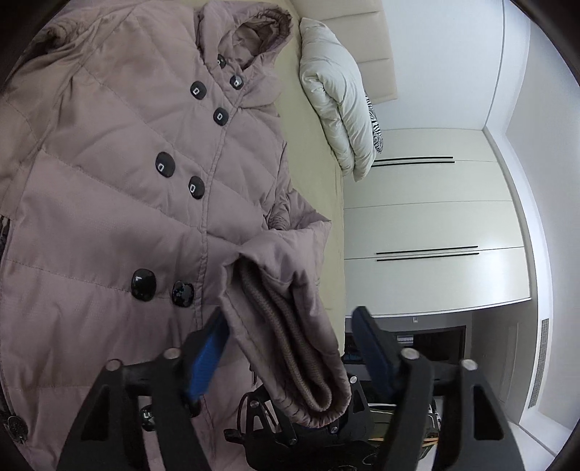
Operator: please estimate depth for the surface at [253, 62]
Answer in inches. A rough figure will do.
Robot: 12
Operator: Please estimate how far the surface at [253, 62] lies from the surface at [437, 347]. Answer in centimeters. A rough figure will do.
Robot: 399
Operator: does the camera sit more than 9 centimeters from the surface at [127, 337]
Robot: Yes
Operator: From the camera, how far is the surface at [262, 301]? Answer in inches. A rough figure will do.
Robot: 4
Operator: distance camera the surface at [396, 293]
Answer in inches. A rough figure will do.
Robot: 67
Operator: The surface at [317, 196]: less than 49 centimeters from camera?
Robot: No
